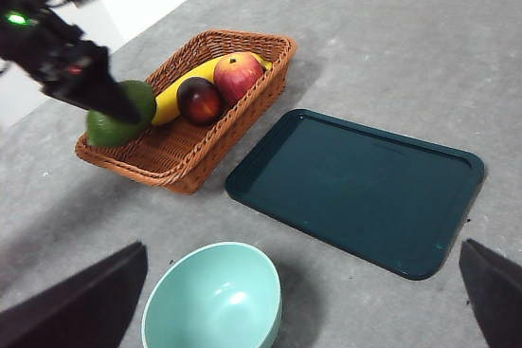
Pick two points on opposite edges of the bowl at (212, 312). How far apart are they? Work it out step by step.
Actual span ~ 11.7 cm
Edge pixels: (144, 311), (281, 311)
Span in the image = 281 - 144 = 137 px
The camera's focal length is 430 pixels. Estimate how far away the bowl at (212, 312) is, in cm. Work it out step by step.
Depth = focal length * actual span / span in the image = 430 * 11.7 / 137 = 36.7 cm
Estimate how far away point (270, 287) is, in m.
0.37
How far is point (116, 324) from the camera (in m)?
0.11
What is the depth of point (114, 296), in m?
0.10
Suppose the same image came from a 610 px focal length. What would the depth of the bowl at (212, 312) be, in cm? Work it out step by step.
Depth = focal length * actual span / span in the image = 610 * 11.7 / 137 = 52.1 cm
